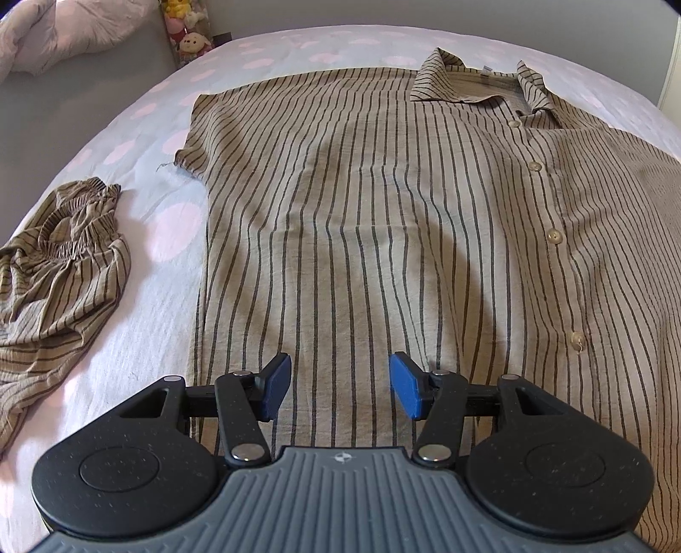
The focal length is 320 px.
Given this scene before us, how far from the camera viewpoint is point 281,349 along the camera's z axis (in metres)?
0.18

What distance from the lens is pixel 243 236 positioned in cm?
24.1

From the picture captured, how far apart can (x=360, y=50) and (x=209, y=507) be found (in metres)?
0.72

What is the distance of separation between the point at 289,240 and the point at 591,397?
0.24m

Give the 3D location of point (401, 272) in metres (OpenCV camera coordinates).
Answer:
(0.038, -0.005, 0.203)

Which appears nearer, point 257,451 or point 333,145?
point 257,451

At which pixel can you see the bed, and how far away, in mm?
(141, 340), 195 mm

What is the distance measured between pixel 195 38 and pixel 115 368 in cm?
191.7

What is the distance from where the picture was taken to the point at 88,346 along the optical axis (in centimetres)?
19.1

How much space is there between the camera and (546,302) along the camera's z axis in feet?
0.64

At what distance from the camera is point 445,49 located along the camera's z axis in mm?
560

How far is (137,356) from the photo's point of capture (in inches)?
7.40

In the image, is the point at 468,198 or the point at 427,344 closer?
the point at 427,344

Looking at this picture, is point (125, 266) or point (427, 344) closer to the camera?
point (427, 344)

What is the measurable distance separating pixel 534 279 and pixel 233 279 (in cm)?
21.9

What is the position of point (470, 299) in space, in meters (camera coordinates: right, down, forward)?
(0.083, 0.012, 0.193)

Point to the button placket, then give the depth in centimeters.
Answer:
(553, 236), 22.2 centimeters

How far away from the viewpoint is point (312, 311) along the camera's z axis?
0.20 meters

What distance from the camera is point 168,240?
0.822ft
